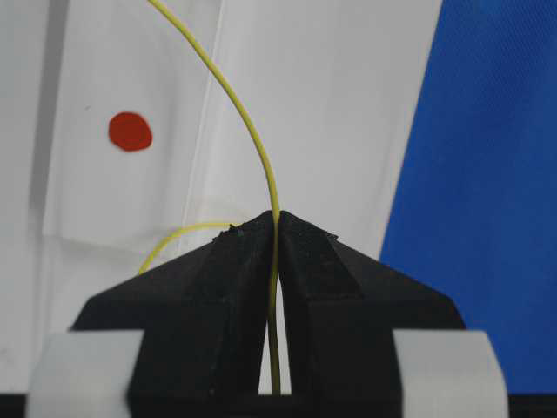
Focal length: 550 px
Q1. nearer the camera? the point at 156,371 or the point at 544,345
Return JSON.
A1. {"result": "point at 156,371"}

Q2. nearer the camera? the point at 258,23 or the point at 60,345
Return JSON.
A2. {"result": "point at 60,345"}

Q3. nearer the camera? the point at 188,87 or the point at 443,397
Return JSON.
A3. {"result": "point at 443,397"}

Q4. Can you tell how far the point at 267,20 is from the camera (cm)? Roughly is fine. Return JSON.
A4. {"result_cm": 22}

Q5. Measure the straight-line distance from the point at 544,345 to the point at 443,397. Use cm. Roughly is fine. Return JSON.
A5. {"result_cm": 24}

